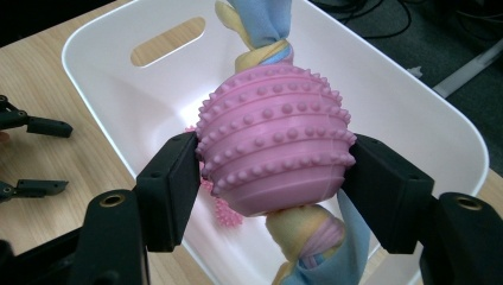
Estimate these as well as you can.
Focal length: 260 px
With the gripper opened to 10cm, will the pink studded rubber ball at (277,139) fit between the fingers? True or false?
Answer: True.
